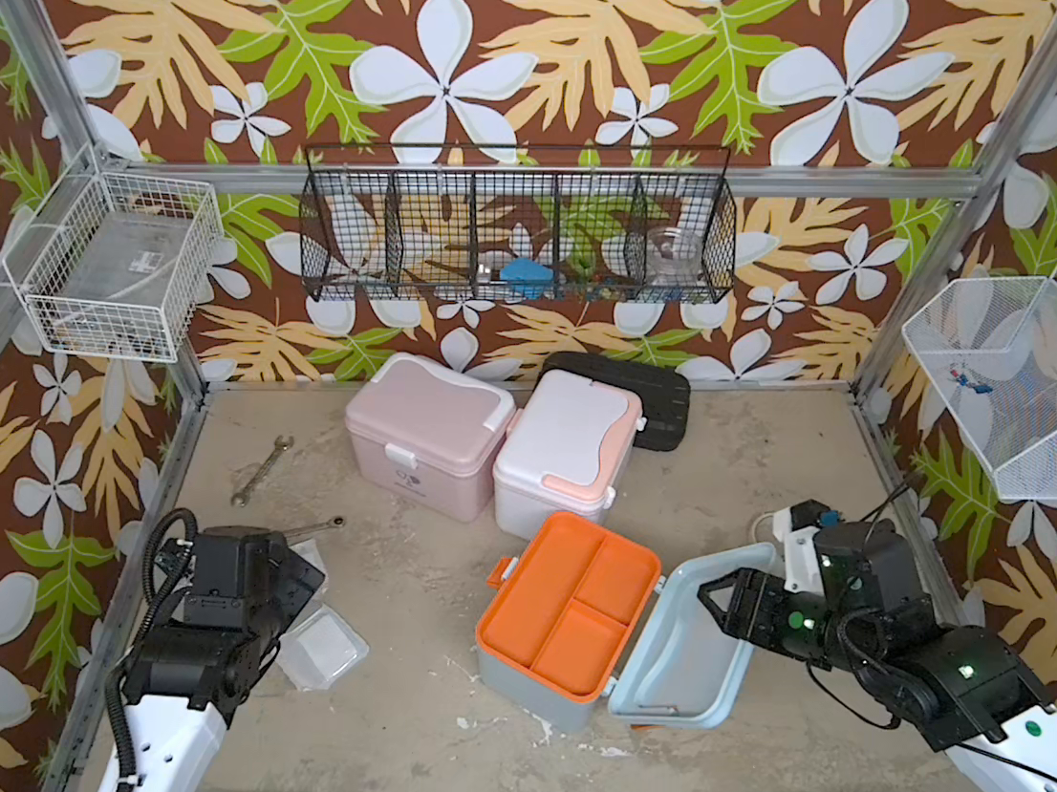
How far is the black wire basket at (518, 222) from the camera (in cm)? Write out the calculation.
True size: about 21.1 cm
Opposite edges: (518, 145), (518, 300)
Apparent size = 300 - 145 = 155 px
Focal length: about 700 px
Depth = focal length * true size / apparent size = 700 * 21.1 / 155 = 95.3 cm
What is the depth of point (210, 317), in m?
1.155
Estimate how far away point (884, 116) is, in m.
0.896
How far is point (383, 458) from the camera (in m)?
0.978
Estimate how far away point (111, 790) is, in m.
0.461
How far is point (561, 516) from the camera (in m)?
0.929
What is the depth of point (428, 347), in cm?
119.8
